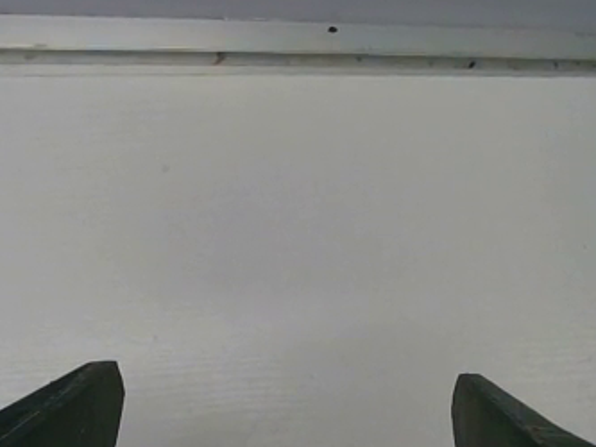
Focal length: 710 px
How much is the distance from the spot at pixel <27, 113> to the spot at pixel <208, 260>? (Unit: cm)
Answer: Approximately 12.4 cm
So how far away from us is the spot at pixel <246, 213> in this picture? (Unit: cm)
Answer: Approximately 39.4 cm
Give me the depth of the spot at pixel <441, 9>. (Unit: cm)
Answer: Approximately 46.0 cm
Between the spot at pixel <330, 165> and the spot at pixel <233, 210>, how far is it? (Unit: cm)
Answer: Approximately 6.3 cm
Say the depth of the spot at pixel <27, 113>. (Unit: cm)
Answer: Approximately 38.4 cm
